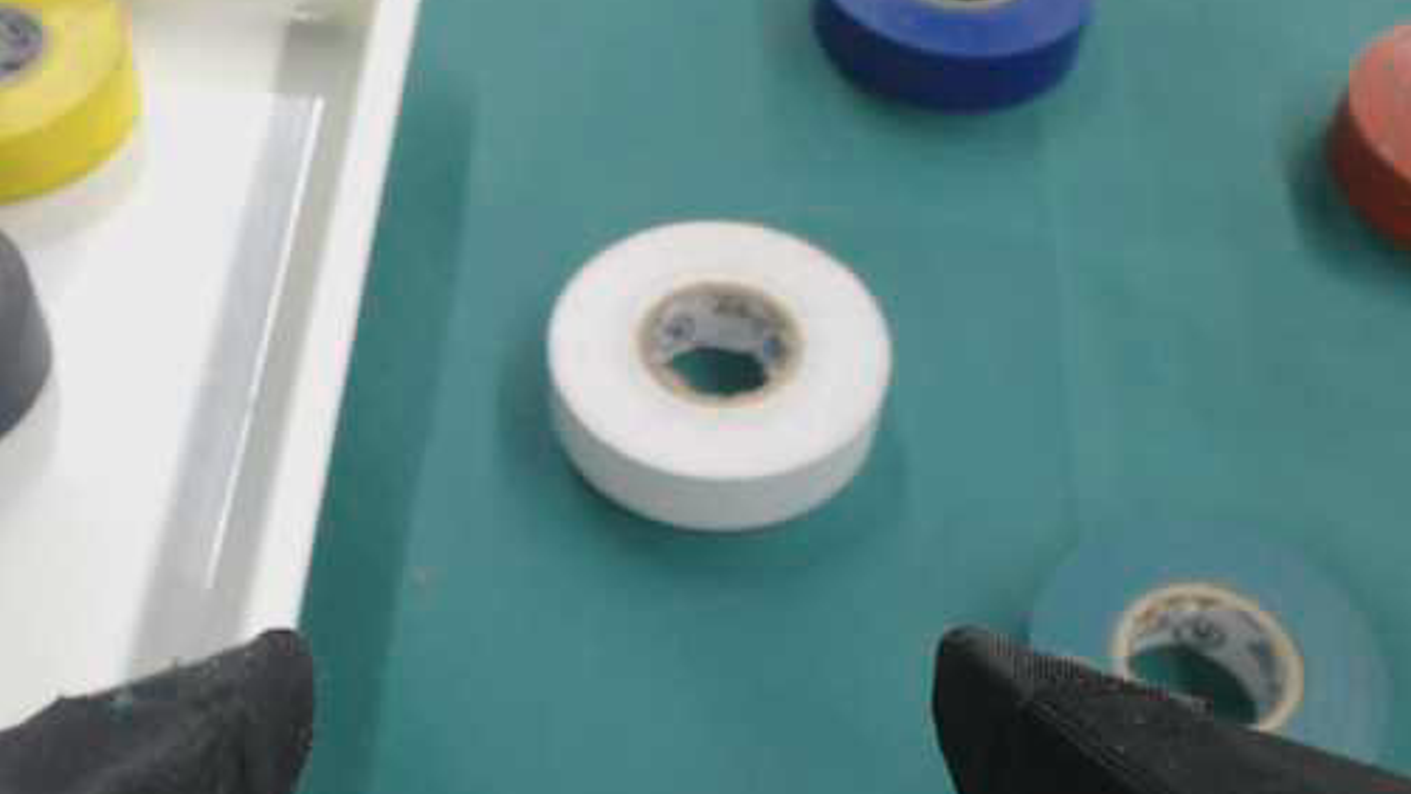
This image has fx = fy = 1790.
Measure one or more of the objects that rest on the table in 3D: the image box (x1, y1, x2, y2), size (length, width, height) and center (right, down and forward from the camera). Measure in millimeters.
white tape roll: [549, 222, 893, 532], [75, 73, 19], [2, -4, 408] mm

